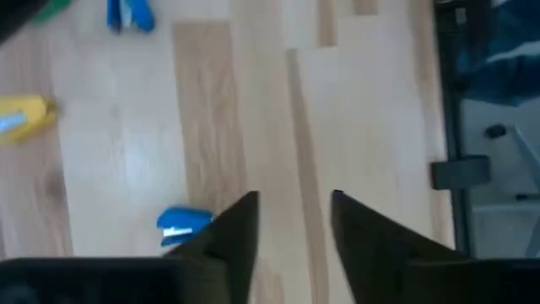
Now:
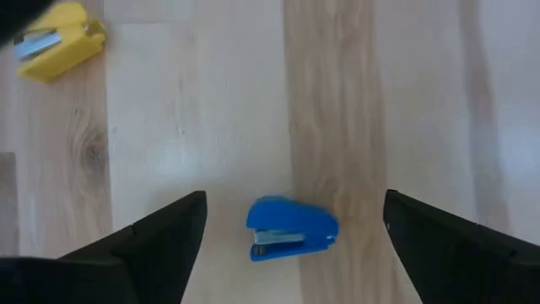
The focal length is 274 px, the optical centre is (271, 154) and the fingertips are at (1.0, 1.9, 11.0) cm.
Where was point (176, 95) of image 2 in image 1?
[110, 146]
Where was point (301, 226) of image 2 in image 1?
[189, 223]
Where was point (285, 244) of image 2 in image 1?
[181, 235]
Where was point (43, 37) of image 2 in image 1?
[13, 116]
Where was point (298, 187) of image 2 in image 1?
[191, 198]
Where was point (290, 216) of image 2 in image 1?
[183, 217]
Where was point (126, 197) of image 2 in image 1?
[81, 214]
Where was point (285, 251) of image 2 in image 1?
[181, 238]
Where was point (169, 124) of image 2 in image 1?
[107, 165]
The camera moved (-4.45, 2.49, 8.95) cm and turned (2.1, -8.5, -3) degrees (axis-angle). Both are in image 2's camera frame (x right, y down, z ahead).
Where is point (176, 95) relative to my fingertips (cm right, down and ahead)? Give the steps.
Same point in image 1: (110, 146)
Lens distortion: small
Without the rotation = (110, 146) rotated by (-2.1, 8.5, 3) degrees = (161, 149)
Shift in y = 149 - 95 = 54 px
Pixels from centre = 149 - 154 = -5 px
Depth = (focal length * move down - pixels from centre * move ahead) / shift = (274 * 2.49 - (-5) * 8.95) / 54 = (682.26 - (-44.75)) / 54 = 727.01 / 54 = 13.5 cm
Right of the camera = (x - centre x) * depth / focal length = (176 - 271) * 13.5 / 274 = -4.7 cm
Down from the camera = (y - centre y) * depth / focal length = (95 - 154) * 13.5 / 274 = -2.9 cm
Offset = (right, down, depth) - fingertips = (-4.7, -2.9, 13.5) - (1.0, 1.9, 11.0) = (-5.7, -4.8, 2.5) cm
Between the fingers? no
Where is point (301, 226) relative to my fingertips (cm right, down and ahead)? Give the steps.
Same point in image 1: (189, 223)
Lens distortion: small
Without the rotation = (189, 223) rotated by (-2.1, 8.5, 3) degrees = (228, 228)
Shift in x = 228 - 301 = -73 px
Pixels from centre = 228 - 271 = -43 px
Depth = (focal length * move right - pixels from centre * move ahead) / shift = (274 * (-4.45) - (-43) * 8.95) / (-73) = (-1219.3 - (-384.85)) / (-73) = -834.45 / (-73) = 11.4 cm
Right of the camera = (x - centre x) * depth / focal length = (301 - 271) * 11.4 / 274 = 1.2 cm
Down from the camera = (y - centre y) * depth / focal length = (226 - 154) * 11.4 / 274 = 3.0 cm
Offset = (right, down, depth) - fingertips = (1.2, 3.0, 11.4) - (1.0, 1.9, 11.0) = (0.2, 1.1, 0.4) cm
Between the fingers? maybe
